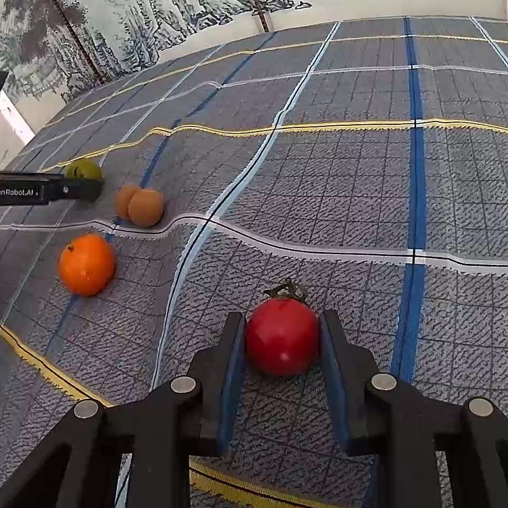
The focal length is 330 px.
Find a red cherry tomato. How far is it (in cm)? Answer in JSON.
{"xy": [282, 334], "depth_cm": 10.7}
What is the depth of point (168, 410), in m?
0.067
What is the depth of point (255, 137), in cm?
24.0
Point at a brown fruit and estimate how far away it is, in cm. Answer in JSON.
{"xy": [146, 207], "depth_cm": 19.7}
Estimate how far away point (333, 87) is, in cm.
26.4
